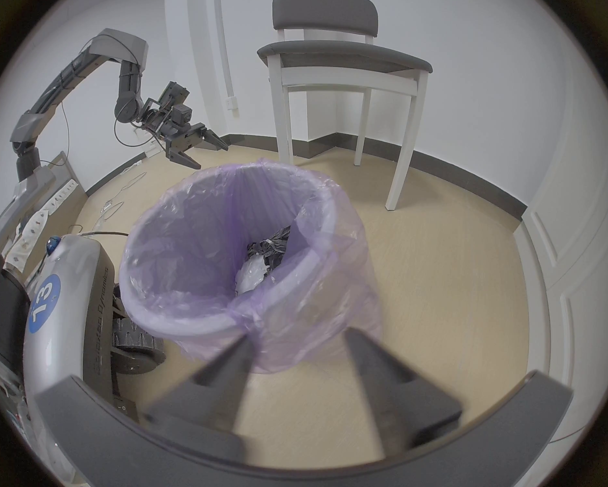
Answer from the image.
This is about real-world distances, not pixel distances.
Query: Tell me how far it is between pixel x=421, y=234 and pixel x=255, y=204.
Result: Around 18.4 inches, point to point.
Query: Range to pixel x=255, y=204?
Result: Looks like 10.0 inches.
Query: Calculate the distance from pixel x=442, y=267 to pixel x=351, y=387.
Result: My estimate is 14.3 inches.
